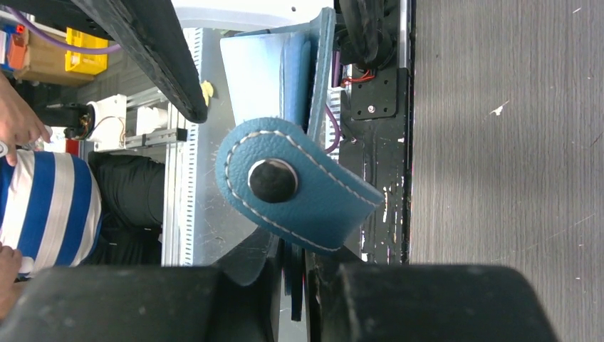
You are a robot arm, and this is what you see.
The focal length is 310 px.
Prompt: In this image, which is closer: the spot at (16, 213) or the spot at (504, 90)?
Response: the spot at (504, 90)

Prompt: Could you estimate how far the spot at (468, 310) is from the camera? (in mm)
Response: 31 mm

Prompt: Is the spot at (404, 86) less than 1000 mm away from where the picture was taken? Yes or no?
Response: yes

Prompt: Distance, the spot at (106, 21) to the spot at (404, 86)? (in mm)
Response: 403 mm

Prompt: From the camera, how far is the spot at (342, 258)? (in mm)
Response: 83 mm

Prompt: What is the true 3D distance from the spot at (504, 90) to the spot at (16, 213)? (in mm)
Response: 1015 mm

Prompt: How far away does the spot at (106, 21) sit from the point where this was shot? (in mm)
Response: 89 mm

